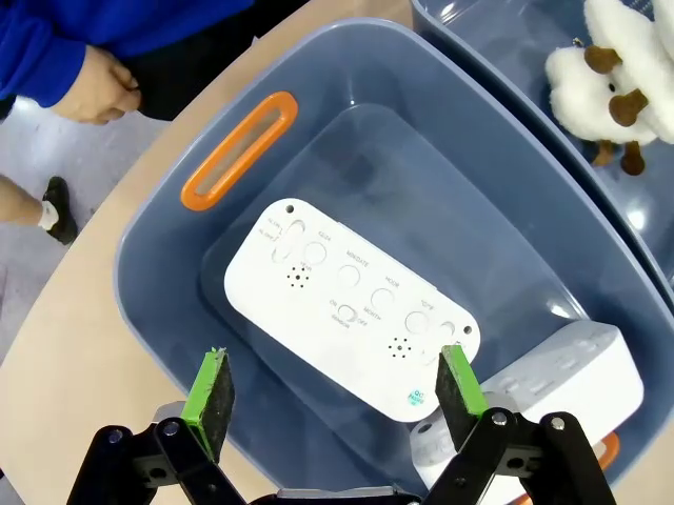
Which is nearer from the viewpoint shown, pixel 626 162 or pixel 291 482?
pixel 291 482

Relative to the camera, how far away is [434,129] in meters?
0.221

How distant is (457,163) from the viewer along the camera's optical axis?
9.13 inches

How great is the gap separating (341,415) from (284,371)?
49 millimetres

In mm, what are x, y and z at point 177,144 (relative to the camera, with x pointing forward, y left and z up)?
(270, 123, 88)

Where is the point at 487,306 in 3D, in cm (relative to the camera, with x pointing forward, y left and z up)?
(23.6, -9.9, -3.2)

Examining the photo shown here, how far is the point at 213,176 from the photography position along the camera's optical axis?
19.7cm

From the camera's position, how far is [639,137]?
0.194m

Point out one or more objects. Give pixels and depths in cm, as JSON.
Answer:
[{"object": "basket", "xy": [158, 253], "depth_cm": 19.8}]

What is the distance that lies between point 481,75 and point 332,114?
0.346ft

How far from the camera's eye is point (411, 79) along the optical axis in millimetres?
189

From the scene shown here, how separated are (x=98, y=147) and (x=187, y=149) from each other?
1.419m

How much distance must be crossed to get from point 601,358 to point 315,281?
0.155m

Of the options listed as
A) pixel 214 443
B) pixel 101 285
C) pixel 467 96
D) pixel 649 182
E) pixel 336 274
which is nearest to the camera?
pixel 214 443

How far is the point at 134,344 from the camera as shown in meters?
0.271

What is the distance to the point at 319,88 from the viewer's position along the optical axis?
203 mm

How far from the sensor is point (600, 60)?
0.156 metres

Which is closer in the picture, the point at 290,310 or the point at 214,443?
the point at 214,443
